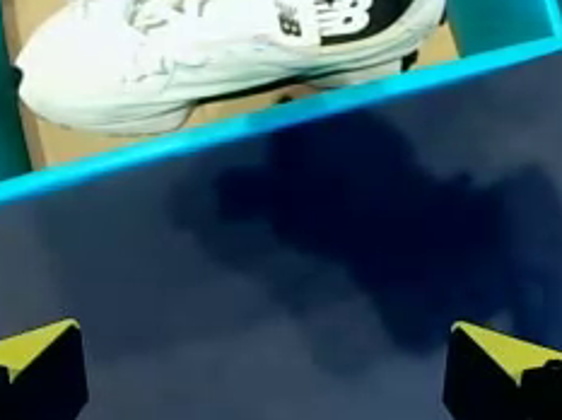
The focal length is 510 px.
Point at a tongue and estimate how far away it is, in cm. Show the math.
Pixel: (268, 6)
Opposite edges: (209, 22), (313, 1)
Span in pixels = sqrt((313 - 209)^2 + (22 - 1)^2) = 106 px
Actual span ≈ 6.0 cm
Depth = focal length * actual span / span in pixels = 510 * 6.0 / 106 = 28.9 cm
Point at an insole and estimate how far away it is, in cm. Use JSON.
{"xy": [360, 6], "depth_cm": 33.8}
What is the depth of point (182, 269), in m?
0.381
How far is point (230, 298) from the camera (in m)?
0.383
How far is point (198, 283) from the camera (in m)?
0.381
